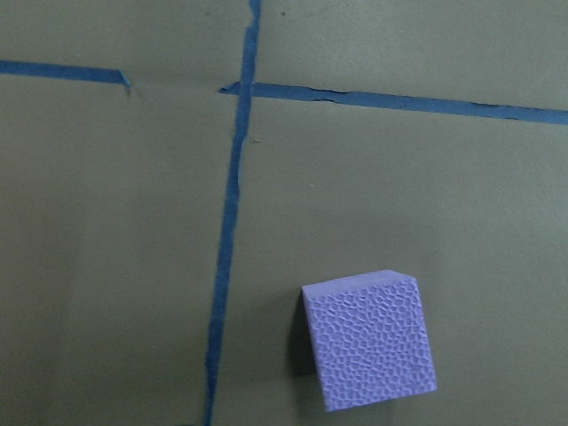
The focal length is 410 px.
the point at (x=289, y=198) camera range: 28.5 cm
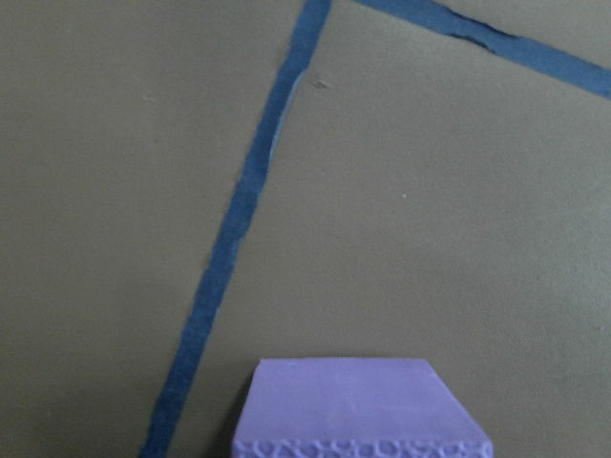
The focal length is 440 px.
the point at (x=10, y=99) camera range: 16.0 cm
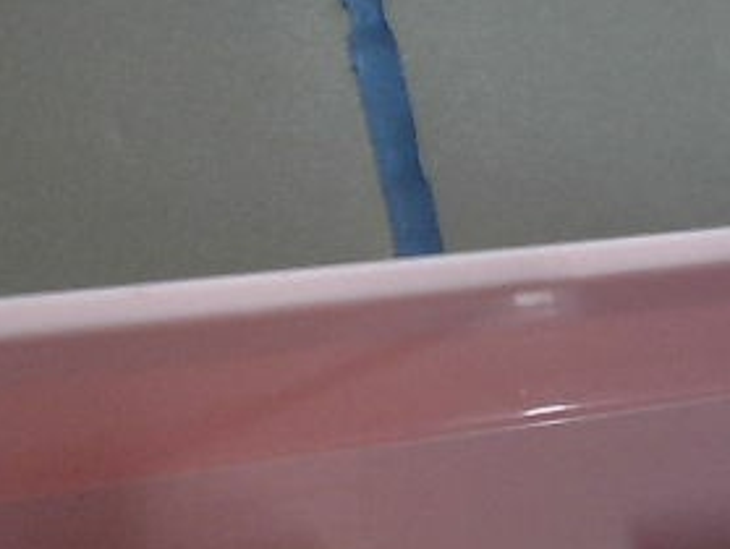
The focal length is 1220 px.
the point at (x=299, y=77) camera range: 24.6 cm
